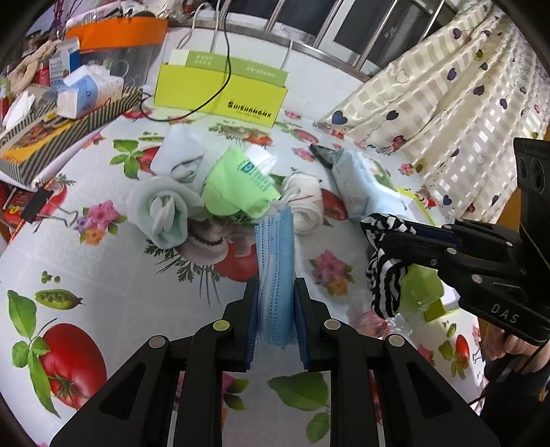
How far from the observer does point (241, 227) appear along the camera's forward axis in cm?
19.7

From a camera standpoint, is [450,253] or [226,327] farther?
[450,253]

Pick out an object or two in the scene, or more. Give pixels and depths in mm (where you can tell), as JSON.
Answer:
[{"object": "striped cluttered box", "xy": [62, 120]}, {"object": "yellow-green box", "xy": [220, 93]}, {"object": "folded blue face mask", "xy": [276, 251], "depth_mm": 116}, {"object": "pale green rolled towel", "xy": [162, 210], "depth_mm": 132}, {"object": "grey-white cloth", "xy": [182, 158], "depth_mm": 179}, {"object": "white rolled cloth", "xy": [306, 206], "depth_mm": 193}]

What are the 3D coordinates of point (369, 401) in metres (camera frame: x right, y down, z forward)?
(0.026, 0.046, 0.039)

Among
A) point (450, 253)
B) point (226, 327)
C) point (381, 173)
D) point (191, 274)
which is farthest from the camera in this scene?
point (381, 173)

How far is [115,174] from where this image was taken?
179mm

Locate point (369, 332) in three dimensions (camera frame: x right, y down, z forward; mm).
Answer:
(91, 95, 168)

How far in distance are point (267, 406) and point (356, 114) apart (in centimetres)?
62.8

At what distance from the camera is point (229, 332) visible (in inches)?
2.82

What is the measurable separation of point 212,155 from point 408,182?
1.641ft

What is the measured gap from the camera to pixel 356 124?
512 mm

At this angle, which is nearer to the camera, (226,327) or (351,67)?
(226,327)

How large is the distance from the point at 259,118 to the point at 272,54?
22.7 centimetres

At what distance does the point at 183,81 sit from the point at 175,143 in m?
0.230

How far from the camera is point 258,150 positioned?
26.3cm

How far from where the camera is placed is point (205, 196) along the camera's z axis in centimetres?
17.8

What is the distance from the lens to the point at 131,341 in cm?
10.0

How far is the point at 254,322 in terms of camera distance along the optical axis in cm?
8.7
